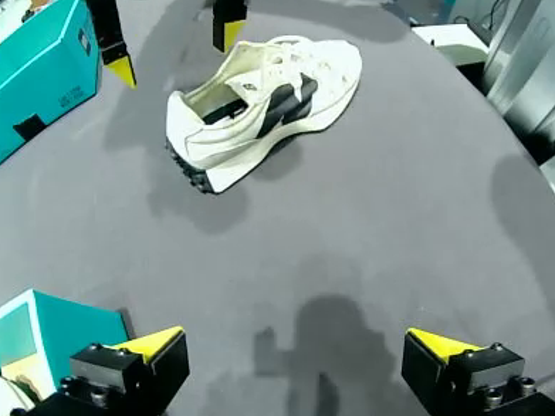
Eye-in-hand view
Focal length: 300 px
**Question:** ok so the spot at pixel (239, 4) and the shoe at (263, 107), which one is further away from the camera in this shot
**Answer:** The shoe at (263, 107)

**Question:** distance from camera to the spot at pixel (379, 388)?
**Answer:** 24.8 centimetres

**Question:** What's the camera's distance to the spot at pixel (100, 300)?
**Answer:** 30.5 centimetres

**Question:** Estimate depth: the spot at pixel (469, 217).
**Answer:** 31.5 centimetres

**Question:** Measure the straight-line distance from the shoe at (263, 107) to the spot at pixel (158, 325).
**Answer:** 25.6 centimetres

